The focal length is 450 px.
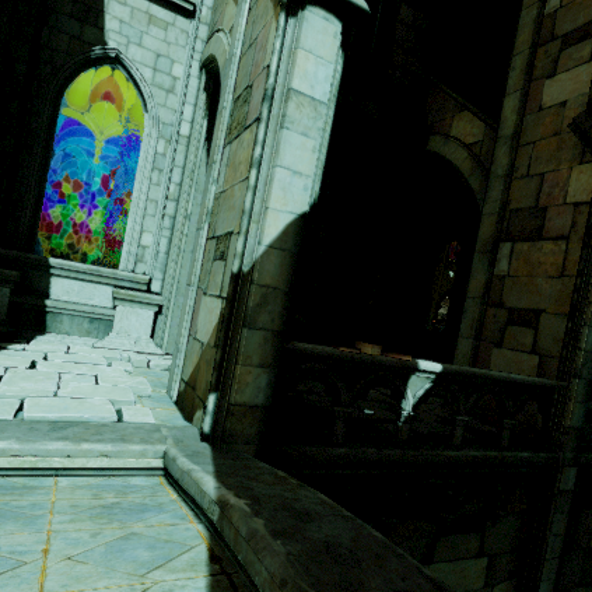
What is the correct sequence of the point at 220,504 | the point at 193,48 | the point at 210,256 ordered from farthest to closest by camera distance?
the point at 193,48, the point at 210,256, the point at 220,504

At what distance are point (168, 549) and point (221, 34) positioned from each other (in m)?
8.66

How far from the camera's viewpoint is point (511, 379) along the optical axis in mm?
6642

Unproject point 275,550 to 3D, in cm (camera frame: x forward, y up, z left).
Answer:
(216, -126, 10)

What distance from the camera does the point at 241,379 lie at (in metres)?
4.79

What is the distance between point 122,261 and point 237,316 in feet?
20.4

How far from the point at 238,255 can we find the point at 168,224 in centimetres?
589

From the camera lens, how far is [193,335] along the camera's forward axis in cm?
635

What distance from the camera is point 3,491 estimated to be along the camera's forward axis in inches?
145

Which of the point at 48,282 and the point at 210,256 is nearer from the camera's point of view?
the point at 210,256

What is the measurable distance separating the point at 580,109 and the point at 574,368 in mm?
4658

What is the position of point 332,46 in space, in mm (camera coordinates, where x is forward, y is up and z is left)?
(4997, 2701, -410)

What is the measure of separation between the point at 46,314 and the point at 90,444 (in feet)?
18.6

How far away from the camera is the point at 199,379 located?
223 inches

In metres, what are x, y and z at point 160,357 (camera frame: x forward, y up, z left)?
(9.39, -1.30, 2.78)

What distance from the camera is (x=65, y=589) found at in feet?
7.26

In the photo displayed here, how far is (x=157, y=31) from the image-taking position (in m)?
10.1

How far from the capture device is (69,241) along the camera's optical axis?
55.5 feet

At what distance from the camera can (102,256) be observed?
17.4 meters

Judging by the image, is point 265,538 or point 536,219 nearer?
point 265,538

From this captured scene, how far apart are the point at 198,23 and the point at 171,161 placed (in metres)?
3.05

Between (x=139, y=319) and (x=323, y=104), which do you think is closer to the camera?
(x=323, y=104)

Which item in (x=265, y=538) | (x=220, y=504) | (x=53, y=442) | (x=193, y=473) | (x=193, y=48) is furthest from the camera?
(x=193, y=48)
